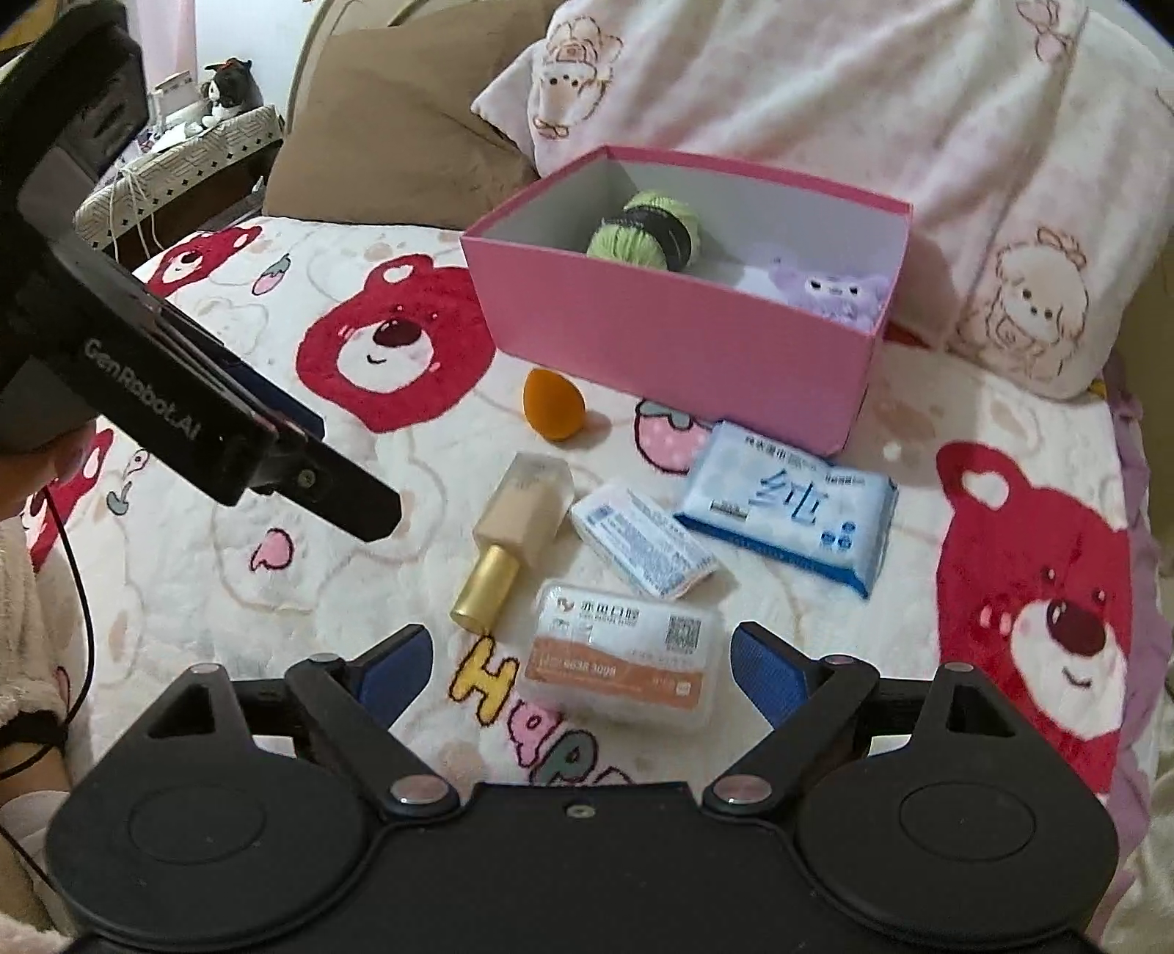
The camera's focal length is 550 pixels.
Of the orange makeup sponge and the wet-wipe pack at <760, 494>, the more compact one in real life is the orange makeup sponge.
Vertical direction in the photo, the orange makeup sponge to the green yarn ball: up.
The photo shows the orange makeup sponge, relative to the wet-wipe pack, on the left.
Measured along the camera's axes, the move that sends the wet-wipe pack at <760, 494> to where the box at <706, 343> is comes to 3 cm to the left, 9 cm up and 0 cm back.
